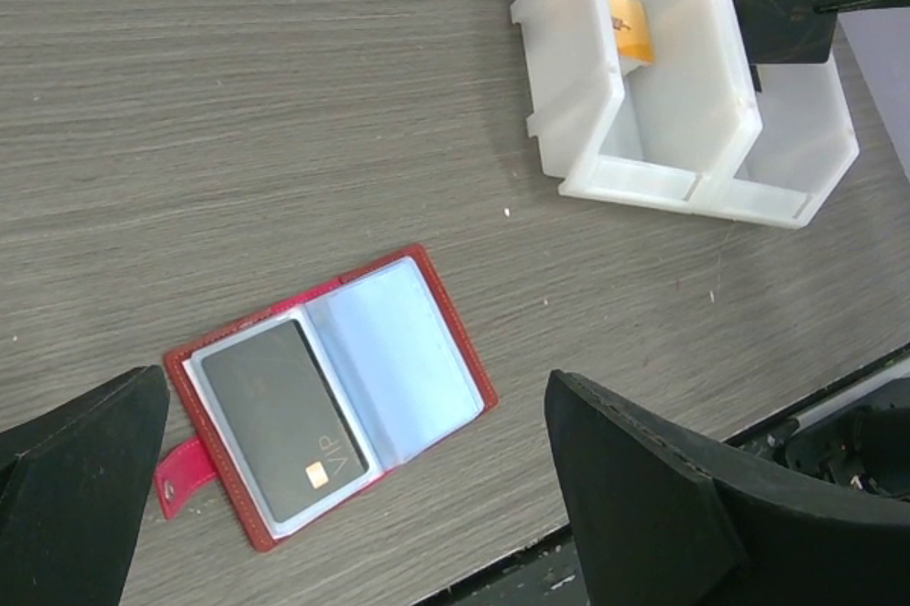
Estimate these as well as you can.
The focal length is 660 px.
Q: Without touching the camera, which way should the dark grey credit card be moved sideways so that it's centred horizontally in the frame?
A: right
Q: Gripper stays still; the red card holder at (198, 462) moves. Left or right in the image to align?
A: right
